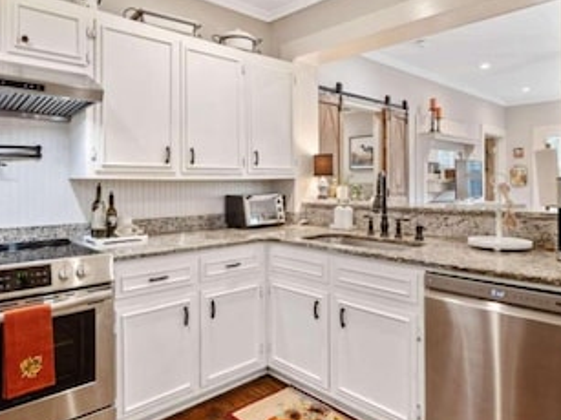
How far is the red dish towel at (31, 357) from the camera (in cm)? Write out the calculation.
Edges: (28, 305), (29, 394)
Physical size ≈ 37.5 cm
Size in the image = √((29 − 28)² + (394 − 305)²) = 89 px
Focal length ≈ 440 px
Depth = focal length × physical size ÷ size in the image = 440 × 37.5 ÷ 89 = 185.4 cm
